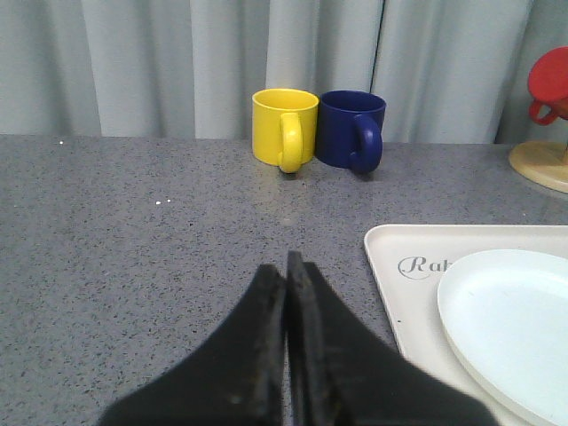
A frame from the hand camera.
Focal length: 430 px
Query: between the surface at (8, 375) and the surface at (450, 318) which is further from camera
Result: surface at (450, 318)
Query: Give me the range from the camera to the surface at (432, 96). [cm] Just the number.
Result: 65.5
Query: Tell me the distance from the viewpoint to the surface at (362, 312). [cm] Just the number.
Result: 36.1
Query: How far from the camera would you say the surface at (240, 66) is, in cm? Just the number.
Result: 62.2
